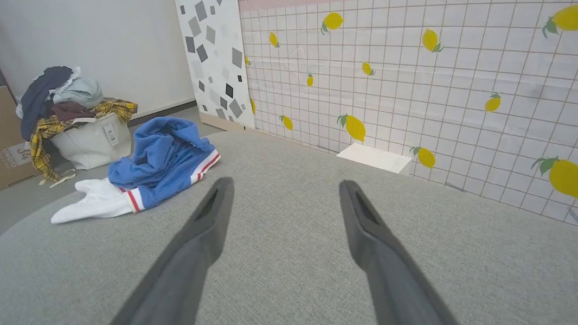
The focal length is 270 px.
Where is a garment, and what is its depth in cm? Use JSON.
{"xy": [36, 103], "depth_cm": 119.0}
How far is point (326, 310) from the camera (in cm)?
23.0
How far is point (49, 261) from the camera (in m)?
0.33
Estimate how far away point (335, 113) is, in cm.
103.6
